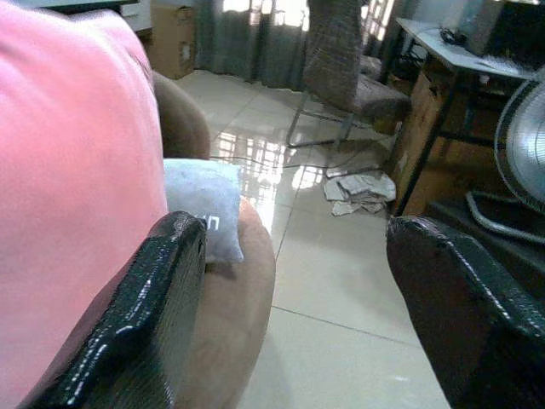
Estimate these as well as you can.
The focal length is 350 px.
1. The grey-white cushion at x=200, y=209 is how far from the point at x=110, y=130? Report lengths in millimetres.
314 mm
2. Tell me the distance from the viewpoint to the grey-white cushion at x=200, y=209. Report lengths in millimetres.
546 mm
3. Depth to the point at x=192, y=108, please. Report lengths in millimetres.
840 mm
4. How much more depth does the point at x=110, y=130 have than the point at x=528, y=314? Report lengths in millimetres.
178 mm
